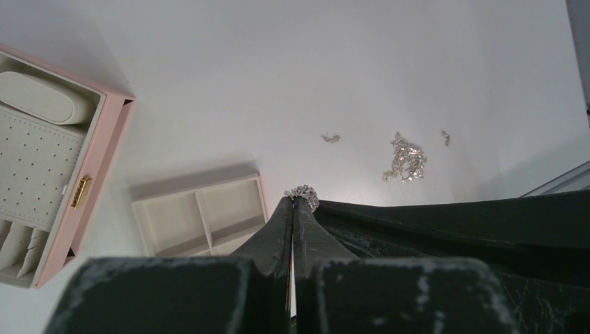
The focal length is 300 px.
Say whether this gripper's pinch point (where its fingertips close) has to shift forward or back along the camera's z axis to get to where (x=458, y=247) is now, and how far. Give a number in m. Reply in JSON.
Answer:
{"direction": "back", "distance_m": 0.030}

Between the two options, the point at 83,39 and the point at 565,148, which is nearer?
the point at 83,39

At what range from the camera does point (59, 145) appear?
307mm

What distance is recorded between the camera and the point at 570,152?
52.1 cm

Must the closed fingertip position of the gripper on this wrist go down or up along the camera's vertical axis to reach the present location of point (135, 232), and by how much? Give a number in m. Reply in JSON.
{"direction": "down", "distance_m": 0.070}

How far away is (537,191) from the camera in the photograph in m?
0.52

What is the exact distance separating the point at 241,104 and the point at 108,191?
210mm

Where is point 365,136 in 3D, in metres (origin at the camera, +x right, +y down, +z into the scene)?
(0.103, -0.048, 0.446)

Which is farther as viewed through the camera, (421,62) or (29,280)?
(421,62)

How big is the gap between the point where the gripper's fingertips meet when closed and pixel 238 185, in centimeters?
28.0

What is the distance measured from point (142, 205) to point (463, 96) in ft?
1.64

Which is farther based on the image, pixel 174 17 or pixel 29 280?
pixel 174 17

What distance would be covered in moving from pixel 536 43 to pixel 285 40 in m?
0.41

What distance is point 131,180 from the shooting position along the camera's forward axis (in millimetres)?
396

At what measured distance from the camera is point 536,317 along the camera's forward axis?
0.09 m

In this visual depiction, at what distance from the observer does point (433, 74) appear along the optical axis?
452 mm

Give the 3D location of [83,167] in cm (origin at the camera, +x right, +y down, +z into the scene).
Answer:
(-22.5, -0.1, 31.3)

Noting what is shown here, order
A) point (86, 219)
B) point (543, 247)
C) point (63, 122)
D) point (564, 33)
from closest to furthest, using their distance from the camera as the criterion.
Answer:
point (543, 247) → point (63, 122) → point (86, 219) → point (564, 33)

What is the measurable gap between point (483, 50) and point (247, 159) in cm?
40.0

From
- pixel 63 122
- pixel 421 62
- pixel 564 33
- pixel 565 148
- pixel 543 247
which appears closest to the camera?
pixel 543 247

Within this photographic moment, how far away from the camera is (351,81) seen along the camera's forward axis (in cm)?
43.0

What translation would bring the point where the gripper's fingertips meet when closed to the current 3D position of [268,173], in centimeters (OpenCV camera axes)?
(-3.8, -1.0, 27.9)

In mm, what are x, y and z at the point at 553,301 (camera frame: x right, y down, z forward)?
(78, 41, 91)

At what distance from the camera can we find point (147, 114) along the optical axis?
1.272ft

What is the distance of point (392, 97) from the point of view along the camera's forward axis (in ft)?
1.46

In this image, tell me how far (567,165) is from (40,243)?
0.79 meters

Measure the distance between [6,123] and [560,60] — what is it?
0.76 m
